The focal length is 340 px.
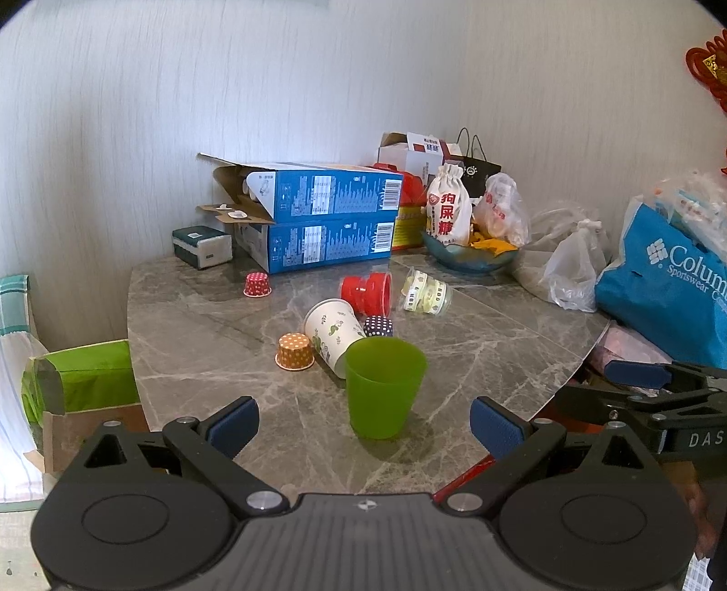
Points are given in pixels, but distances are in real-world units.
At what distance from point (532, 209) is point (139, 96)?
3.312 feet

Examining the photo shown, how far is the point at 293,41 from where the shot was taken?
0.704 meters

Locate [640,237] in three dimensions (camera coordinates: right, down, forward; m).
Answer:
(0.645, -0.152, 0.590)

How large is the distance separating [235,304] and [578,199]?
1.033 metres

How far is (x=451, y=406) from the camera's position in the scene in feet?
1.206

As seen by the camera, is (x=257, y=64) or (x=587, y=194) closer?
(x=257, y=64)

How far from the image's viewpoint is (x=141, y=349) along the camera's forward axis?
1.311ft

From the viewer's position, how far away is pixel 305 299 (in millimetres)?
577

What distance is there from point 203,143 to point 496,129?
38.69 inches

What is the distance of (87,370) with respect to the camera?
365 millimetres

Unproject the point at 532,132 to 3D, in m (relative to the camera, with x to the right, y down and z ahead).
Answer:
(0.582, -0.579, 0.976)

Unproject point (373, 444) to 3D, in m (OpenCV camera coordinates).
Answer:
(0.009, 0.144, 0.308)

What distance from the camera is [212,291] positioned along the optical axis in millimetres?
575

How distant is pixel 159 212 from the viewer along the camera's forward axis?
2.256ft

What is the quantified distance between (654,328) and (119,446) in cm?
83.4

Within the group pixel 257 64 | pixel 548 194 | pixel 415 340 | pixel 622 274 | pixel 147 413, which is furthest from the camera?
pixel 548 194

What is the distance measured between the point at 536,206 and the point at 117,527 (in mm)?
967

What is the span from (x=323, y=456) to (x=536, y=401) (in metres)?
0.277

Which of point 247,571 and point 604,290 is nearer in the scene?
point 247,571

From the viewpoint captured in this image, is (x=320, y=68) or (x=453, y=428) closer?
(x=453, y=428)

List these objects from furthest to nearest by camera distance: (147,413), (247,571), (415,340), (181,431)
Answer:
(415,340) → (147,413) → (181,431) → (247,571)

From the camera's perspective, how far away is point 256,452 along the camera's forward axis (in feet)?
0.929

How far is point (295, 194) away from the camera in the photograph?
2.019ft
